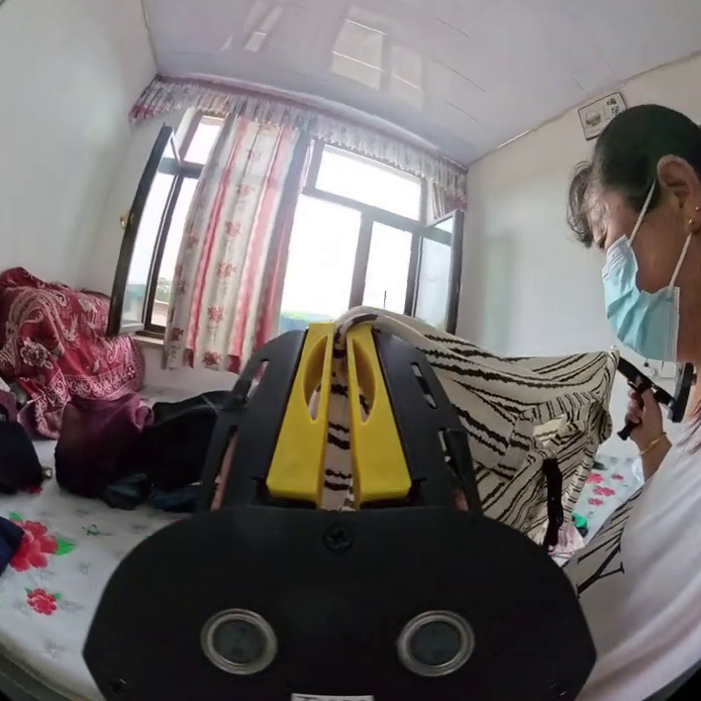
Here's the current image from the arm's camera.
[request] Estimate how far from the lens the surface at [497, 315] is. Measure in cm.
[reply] Roughly 201.3 cm.
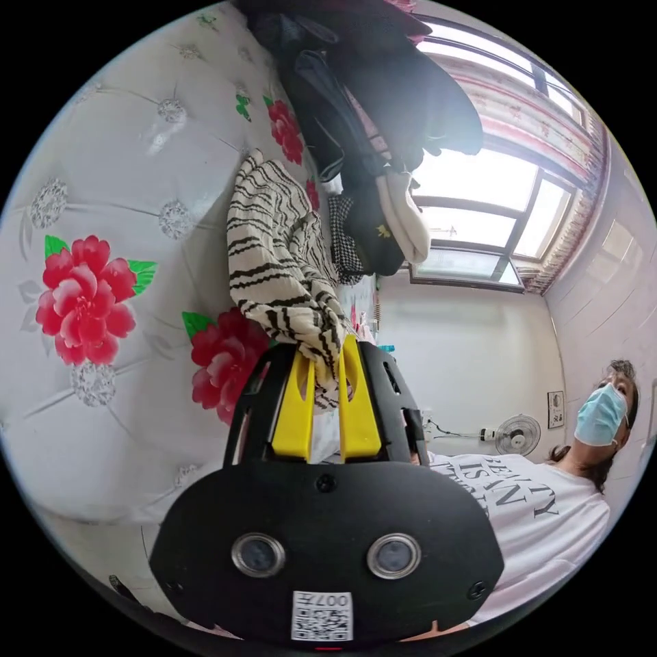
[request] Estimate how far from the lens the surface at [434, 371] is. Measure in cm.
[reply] Roughly 178.4 cm.
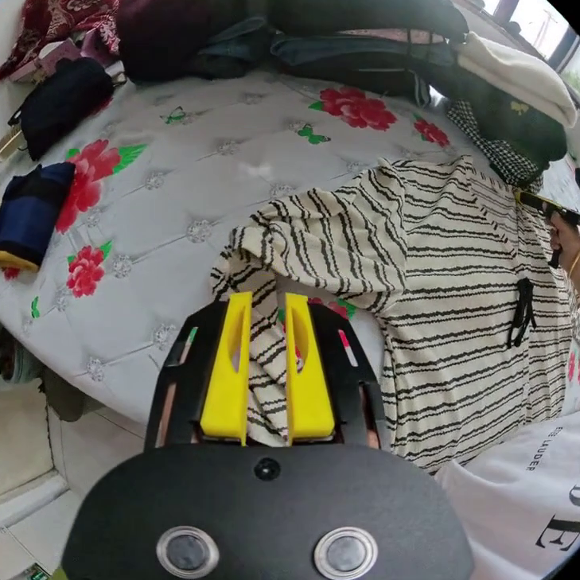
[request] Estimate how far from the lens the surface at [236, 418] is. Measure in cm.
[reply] Roughly 6.2 cm.
